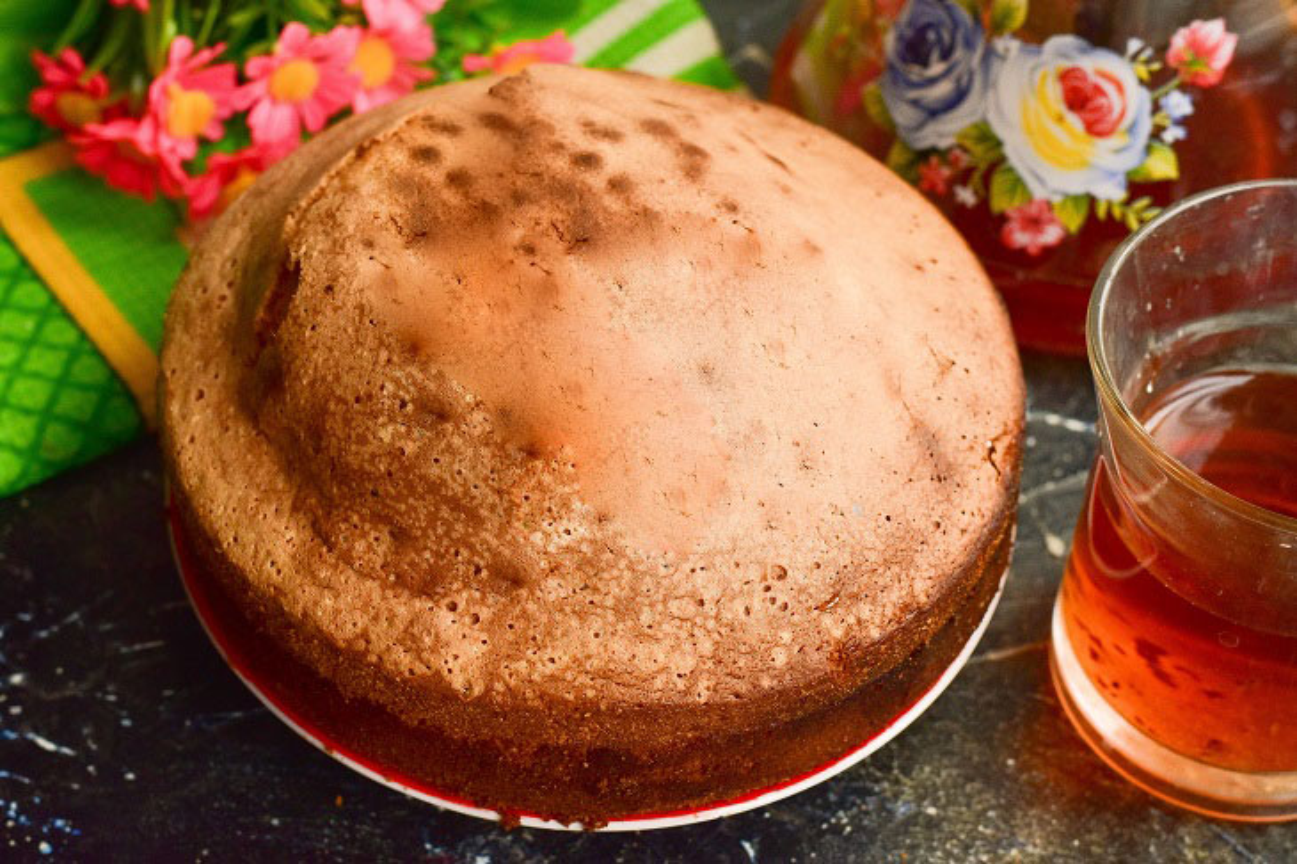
(1) How far away from the viewer does the browned cake crust at (x=588, y=438) sit?
Solution: 0.552m
(2) Give me the depth of pixel (x=132, y=553).
Solution: 0.674m
(3) camera distance: pixel (x=1038, y=697) less than pixel (x=613, y=319)? Yes or no?
Solution: no
(4) How far is pixel (x=610, y=639) located from pixel (x=613, y=319)?
Solution: 0.083m
(5) Report the depth value at pixel (x=610, y=639).
Solution: 0.547m
